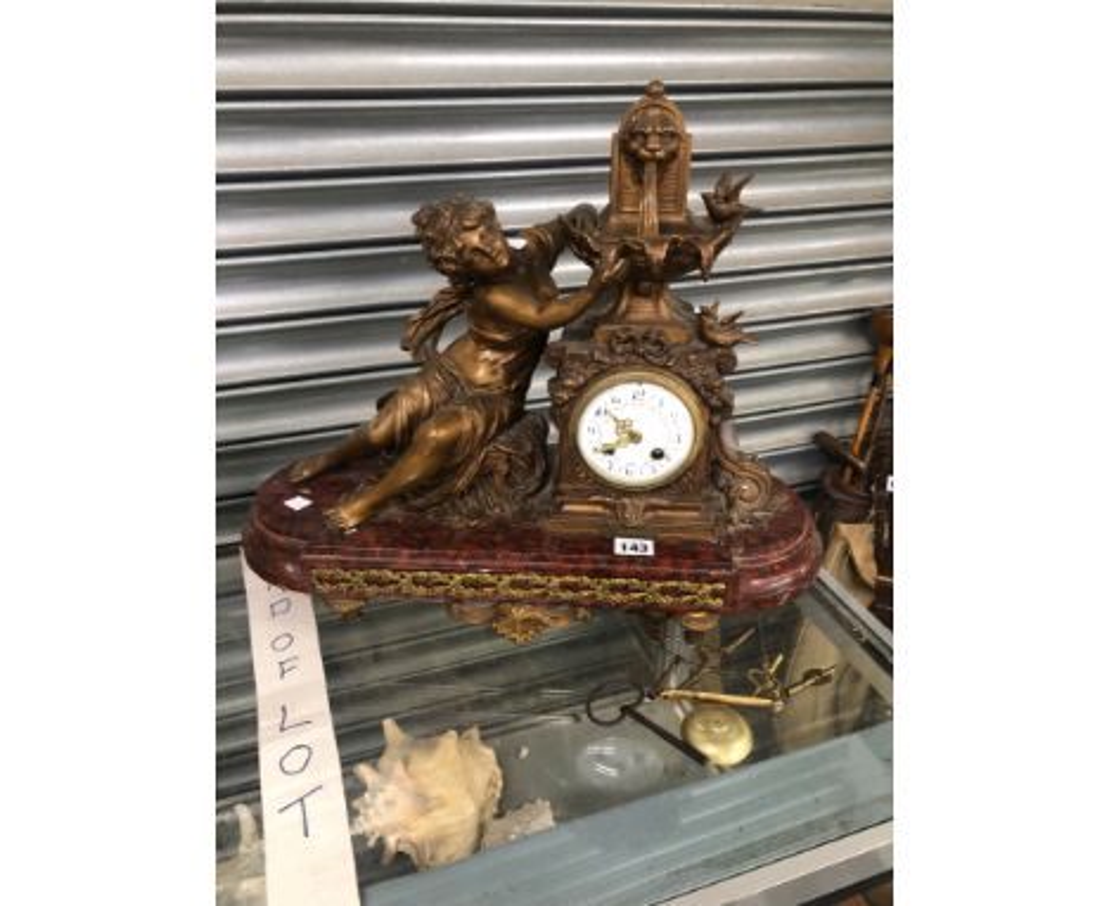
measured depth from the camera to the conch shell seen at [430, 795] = 99.7 cm
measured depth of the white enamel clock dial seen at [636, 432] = 102.4 cm
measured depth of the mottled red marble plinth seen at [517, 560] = 103.5 cm
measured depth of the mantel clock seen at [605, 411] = 102.1 cm
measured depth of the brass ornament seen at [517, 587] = 104.2 cm
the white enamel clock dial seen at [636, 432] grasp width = 9.3 cm
